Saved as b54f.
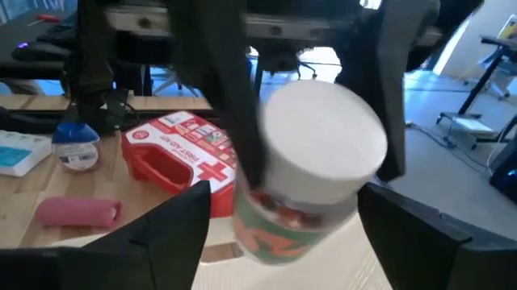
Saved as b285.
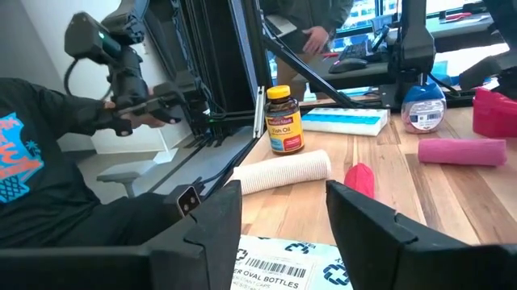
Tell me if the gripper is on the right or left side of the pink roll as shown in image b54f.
right

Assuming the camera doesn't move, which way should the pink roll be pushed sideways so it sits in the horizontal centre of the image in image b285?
left

